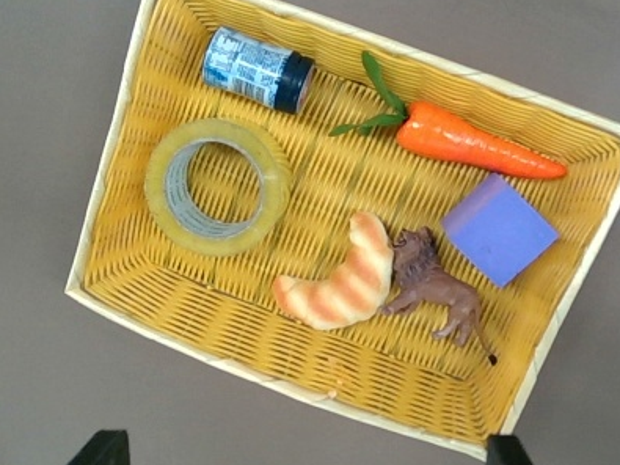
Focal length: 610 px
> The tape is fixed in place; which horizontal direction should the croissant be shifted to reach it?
left
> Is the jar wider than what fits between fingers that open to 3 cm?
Yes.
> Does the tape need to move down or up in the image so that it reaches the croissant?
down
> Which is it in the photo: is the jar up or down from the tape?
up
